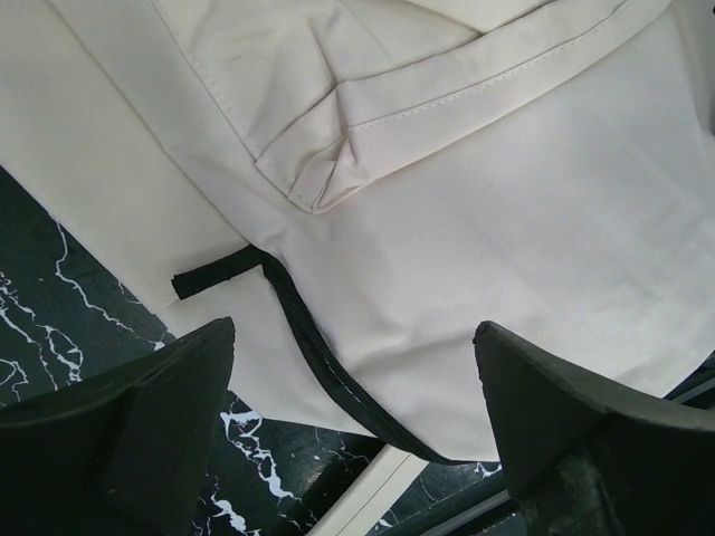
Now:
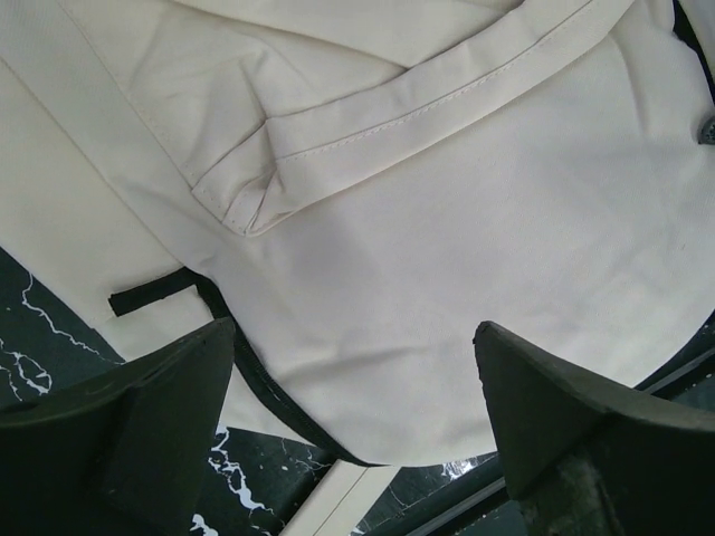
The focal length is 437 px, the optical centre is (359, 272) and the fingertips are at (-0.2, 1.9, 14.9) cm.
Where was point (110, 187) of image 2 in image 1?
[169, 157]
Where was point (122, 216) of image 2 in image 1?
[181, 188]
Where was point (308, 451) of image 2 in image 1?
[342, 441]
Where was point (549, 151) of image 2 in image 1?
[614, 123]
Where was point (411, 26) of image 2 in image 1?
out of view
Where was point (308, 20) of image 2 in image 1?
out of view
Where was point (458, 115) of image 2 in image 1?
[532, 84]
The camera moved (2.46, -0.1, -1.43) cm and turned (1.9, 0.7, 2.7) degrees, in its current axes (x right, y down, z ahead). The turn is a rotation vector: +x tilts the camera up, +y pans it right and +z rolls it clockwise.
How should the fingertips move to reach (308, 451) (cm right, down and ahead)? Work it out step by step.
Match in image 1: (342, 441)
Lens distortion: small
With the camera's turn undone = (342, 441) rotated by (-1.9, -0.7, -2.7) degrees = (345, 459)
Shift in x = 345 - 308 = 37 px
Pixels from centre = 345 - 359 = -14 px
Depth = (focal length × move right - pixels from centre × move ahead) / shift = (437 × 2.46 - (-14) × (-1.43)) / 37 = (1075.02 - 20.02) / 37 = 1055 / 37 = 28.5 cm
Right of the camera = (x - centre x) × depth / focal length = (308 - 359) × 28.5 / 437 = -3.3 cm
Down from the camera = (y - centre y) × depth / focal length = (451 - 272) × 28.5 / 437 = 11.7 cm
From the fingertips = (right, down, depth) - fingertips = (-3.3, 11.7, 28.5) - (-0.2, 1.9, 14.9) = (-3.1, 9.8, 13.6) cm
Would the fingertips close on that exact spot? no
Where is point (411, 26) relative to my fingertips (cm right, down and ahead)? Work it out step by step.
Match in image 1: out of view, so can't triangulate
Depth by eye ≈ 21.4 cm
Right of the camera ≈ 2.6 cm
Down from the camera ≈ -12.2 cm
From the fingertips = (right, down, depth) - fingertips = (2.6, -12.2, 21.4) - (-0.2, 1.9, 14.9) = (2.8, -14.1, 6.5) cm
Would the fingertips close on that exact spot? no
